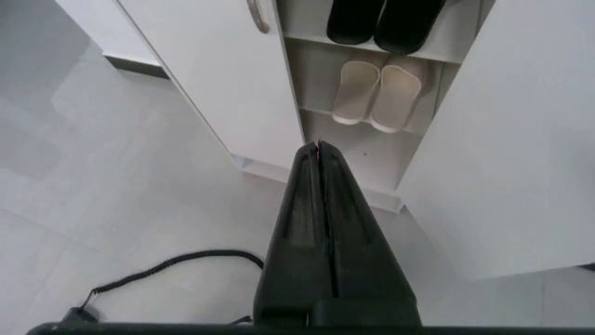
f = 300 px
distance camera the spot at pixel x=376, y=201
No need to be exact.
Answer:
~91 cm
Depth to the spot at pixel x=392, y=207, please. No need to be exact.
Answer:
~92 cm
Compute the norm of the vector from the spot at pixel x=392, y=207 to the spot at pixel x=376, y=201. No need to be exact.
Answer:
~6 cm
